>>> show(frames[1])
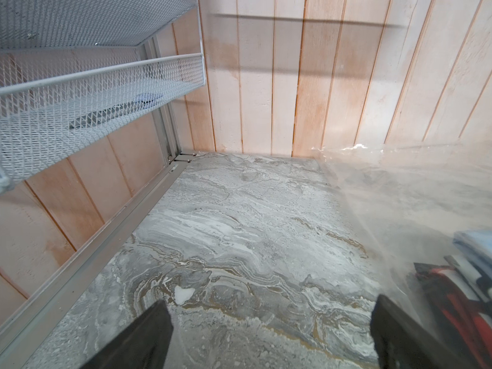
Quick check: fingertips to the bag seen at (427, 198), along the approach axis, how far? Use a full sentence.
Depth-wise, along the approach, the bag seen at (427, 198) lies in front of the fingers by 23.6 cm.

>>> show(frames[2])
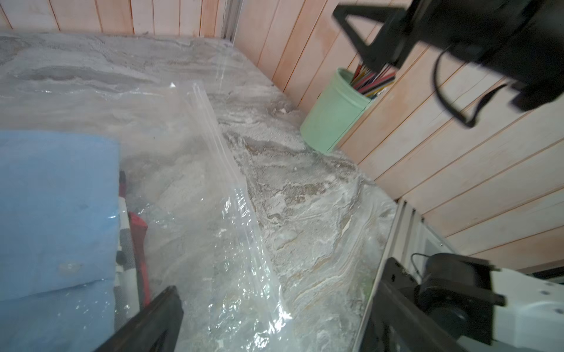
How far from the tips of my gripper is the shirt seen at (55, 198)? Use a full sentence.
The shirt seen at (55, 198) sits 20.2 cm from the gripper's fingertips.

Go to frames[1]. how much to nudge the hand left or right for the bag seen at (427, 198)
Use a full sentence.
The horizontal offset in the image from the tool tip to the bag seen at (427, 198) is 26.0 cm to the right.

